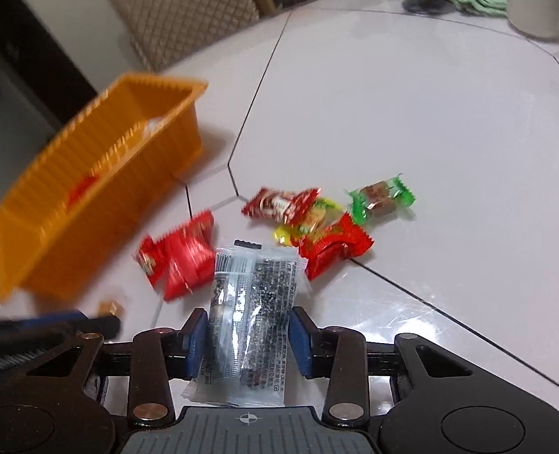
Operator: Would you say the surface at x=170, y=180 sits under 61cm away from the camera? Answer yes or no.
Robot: yes
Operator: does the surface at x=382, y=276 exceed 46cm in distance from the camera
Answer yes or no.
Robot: no
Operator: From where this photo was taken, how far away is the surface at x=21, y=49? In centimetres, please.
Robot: 197.9
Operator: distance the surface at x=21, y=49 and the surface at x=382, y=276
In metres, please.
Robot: 3.319
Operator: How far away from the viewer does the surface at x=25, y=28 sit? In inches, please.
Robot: 73.0
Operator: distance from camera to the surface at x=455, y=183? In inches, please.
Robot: 8.5
